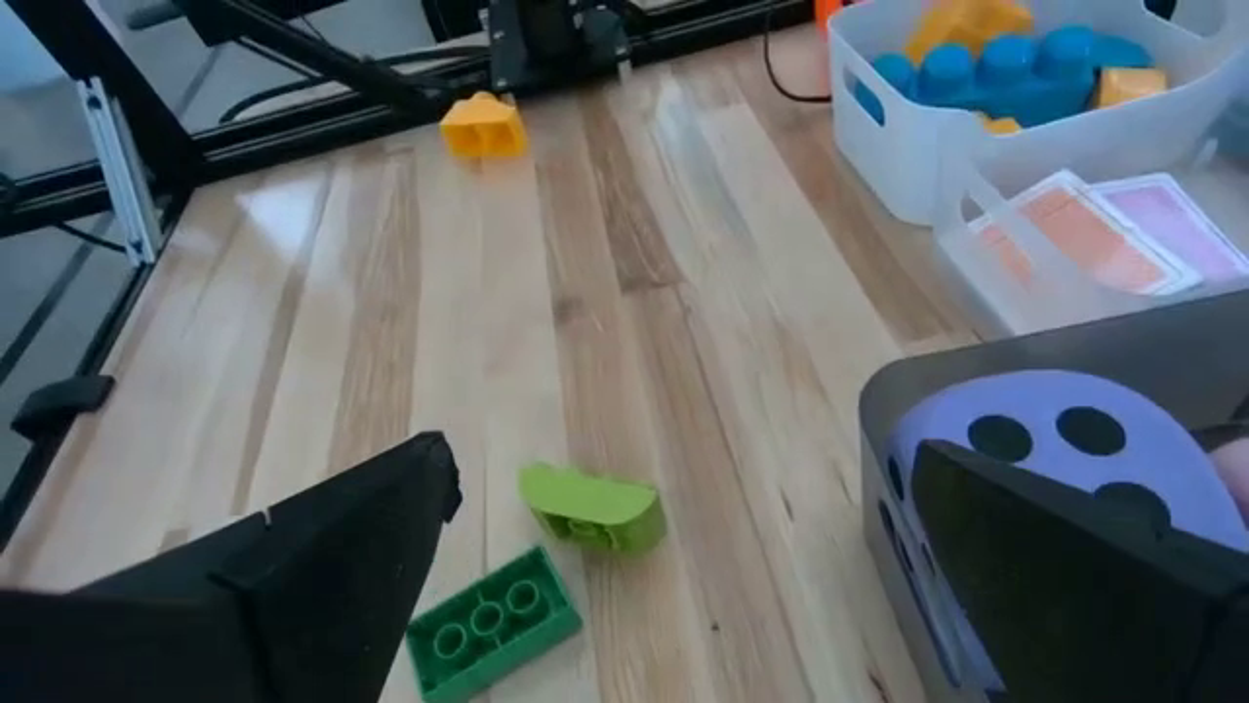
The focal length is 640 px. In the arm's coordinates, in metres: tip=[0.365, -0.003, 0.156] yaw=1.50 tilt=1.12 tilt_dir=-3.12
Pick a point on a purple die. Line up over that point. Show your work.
Purple die: pixel (1064, 459)
Going straight down, the gripper lands: below the picture
Offset right in the picture ≈ 0.103 m
Offset up in the picture ≈ 0.043 m
Picture right, in the arm's axes = (cos(yaw), sin(yaw)) = (cos(1.50), sin(1.50)) = (0.071, 0.997)
Picture up, in the arm's axes = (-sin(yaw), cos(yaw)) = (-0.997, 0.071)
Move = offset right * picture right + offset up * picture up = 0.103 * (0.071, 0.997) + 0.043 * (-0.997, 0.071) = (-0.036, 0.106) m
Goal = tip + move = (0.365, -0.003) + (-0.036, 0.106) = (0.329, 0.103) m
Length of the move = sqrt((-0.036)^2 + 0.106^2) = 0.112 m
Lined up before moving (within 0.02 m)? 0.112 >= 0.02, so no
